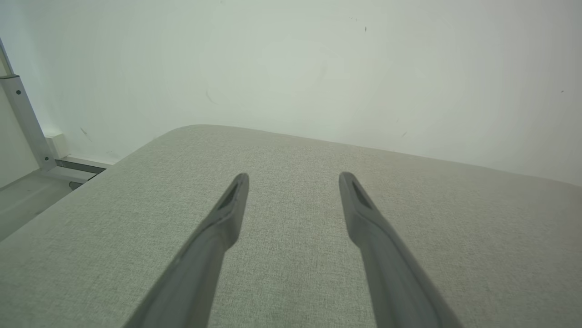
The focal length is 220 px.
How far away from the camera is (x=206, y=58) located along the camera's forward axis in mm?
581

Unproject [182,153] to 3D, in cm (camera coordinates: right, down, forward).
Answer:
(-18.6, -3.4, 37.0)

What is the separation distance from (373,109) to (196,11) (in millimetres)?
524

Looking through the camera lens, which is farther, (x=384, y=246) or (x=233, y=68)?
(x=233, y=68)

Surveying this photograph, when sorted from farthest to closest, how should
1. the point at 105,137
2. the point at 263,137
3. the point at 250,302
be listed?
the point at 105,137 > the point at 263,137 > the point at 250,302

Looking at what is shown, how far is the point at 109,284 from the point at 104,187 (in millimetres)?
164

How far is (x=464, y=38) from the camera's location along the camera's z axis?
1.665ft

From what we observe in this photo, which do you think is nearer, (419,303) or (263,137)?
(419,303)

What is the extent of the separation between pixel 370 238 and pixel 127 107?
32.70 inches

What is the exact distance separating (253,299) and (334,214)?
132 millimetres

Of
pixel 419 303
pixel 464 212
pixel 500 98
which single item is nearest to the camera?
pixel 419 303

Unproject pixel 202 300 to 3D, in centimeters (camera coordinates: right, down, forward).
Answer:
(-2.6, 3.6, 6.2)

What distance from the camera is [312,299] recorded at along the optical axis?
7.53 inches

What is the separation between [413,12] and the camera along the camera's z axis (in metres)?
0.49

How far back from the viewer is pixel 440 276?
8.57 inches

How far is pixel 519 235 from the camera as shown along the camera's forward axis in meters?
0.28

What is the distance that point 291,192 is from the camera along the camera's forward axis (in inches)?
11.66

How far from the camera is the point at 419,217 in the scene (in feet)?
0.93

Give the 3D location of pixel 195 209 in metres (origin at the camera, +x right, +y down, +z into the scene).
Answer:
(-0.114, 0.043, 0.259)

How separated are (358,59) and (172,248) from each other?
1.889ft

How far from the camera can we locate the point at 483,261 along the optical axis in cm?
23.5

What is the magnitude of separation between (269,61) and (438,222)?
1.720 ft
